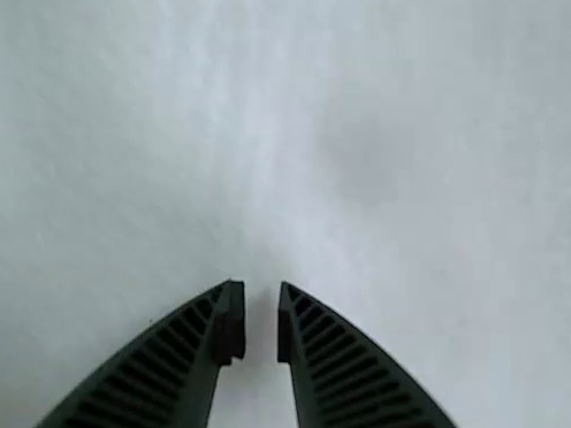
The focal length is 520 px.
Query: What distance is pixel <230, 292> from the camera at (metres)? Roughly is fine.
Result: 0.12
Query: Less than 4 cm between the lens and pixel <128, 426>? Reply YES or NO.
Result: NO
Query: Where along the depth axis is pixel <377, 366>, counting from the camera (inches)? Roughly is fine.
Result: 4
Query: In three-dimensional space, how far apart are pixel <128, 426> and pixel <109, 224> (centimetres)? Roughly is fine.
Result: 7
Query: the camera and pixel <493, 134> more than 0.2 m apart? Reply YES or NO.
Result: NO
